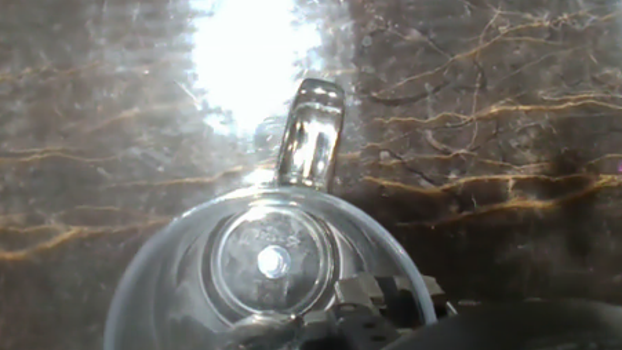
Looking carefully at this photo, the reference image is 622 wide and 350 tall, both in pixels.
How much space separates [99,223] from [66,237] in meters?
0.017

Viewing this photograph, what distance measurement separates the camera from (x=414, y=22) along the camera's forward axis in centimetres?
30.0

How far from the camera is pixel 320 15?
0.977 feet

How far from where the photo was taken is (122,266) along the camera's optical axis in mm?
303

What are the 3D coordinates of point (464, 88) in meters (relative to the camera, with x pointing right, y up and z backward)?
(0.074, 0.042, -0.304)

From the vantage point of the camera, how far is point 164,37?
0.968 ft

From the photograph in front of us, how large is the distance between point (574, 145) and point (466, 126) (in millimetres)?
52

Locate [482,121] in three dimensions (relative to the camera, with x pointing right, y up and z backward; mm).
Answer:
(82, 26, -306)

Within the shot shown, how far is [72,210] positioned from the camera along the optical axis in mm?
299

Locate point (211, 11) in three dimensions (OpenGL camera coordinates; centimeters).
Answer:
(-4.8, 7.8, -29.5)

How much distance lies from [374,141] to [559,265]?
0.108 meters

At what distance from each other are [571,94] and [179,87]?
0.188m

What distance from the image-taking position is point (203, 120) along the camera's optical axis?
0.981ft

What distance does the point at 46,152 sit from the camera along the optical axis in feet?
0.972

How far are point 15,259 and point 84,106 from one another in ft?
0.269

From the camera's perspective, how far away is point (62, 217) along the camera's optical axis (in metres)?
0.299

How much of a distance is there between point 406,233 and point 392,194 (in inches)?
0.79

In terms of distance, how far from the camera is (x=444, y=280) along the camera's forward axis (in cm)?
31.1
